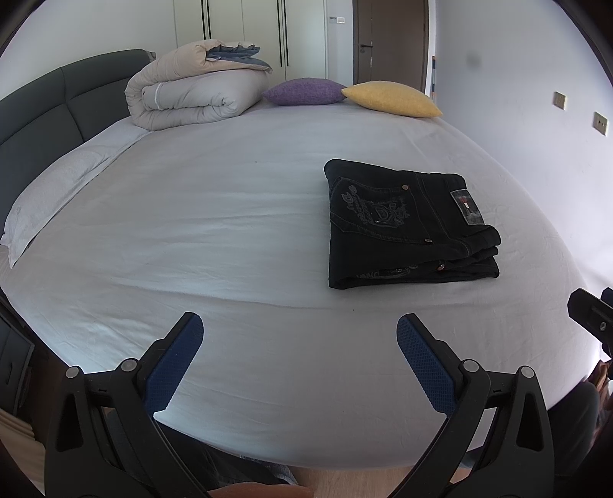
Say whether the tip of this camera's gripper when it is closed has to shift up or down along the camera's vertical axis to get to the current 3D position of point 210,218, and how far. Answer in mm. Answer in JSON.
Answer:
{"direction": "up", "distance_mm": 97}

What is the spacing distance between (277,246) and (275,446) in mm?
285

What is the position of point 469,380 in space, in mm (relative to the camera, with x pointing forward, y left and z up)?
(60, -62, -47)

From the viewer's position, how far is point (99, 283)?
0.325 metres

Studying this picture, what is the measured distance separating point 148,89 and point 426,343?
1573 mm

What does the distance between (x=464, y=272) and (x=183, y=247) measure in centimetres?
47.5

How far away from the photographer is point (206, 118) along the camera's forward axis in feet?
3.382

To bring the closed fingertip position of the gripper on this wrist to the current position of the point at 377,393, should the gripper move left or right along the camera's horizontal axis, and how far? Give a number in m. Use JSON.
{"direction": "right", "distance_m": 0.085}

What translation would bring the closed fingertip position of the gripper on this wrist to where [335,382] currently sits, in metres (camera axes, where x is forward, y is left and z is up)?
(0.099, -0.039, -0.109)

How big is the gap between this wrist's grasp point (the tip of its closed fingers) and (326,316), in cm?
16.9

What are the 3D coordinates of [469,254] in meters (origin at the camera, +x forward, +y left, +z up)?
(0.303, -0.266, -0.005)

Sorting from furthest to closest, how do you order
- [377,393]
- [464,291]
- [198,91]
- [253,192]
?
[198,91]
[253,192]
[464,291]
[377,393]

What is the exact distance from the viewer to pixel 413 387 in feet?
0.709

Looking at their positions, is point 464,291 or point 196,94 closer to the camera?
point 464,291

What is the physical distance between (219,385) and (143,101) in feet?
5.004

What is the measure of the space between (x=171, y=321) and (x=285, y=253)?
0.656 feet

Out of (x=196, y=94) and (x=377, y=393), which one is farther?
(x=196, y=94)

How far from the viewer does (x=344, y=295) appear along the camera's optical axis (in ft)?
1.025

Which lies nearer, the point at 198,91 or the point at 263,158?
the point at 263,158

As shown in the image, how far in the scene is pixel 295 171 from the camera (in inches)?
21.75

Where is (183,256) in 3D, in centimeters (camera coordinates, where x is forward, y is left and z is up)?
(36.8, 19.8, -0.9)

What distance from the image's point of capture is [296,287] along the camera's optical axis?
1.058ft

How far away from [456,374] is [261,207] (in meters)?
0.424

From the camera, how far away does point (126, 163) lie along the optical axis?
0.765m

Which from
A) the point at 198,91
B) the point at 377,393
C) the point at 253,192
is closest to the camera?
the point at 377,393

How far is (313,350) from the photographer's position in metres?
0.258

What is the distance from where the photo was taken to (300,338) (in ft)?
0.885
